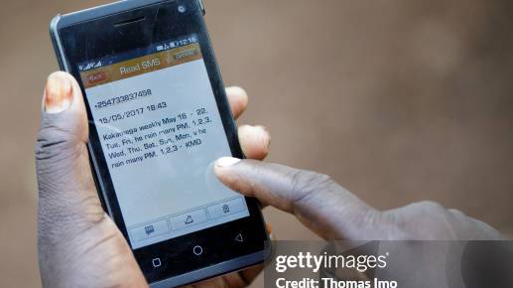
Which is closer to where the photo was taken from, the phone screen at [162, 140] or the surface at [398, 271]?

surface at [398, 271]

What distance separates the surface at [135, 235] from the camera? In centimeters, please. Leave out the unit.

37.1

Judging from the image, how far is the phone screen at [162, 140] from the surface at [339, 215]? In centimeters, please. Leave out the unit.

8.9

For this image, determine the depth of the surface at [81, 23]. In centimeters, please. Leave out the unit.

36.8

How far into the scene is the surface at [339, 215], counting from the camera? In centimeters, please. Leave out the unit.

33.1

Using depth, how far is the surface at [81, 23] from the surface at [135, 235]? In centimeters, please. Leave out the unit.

9.6

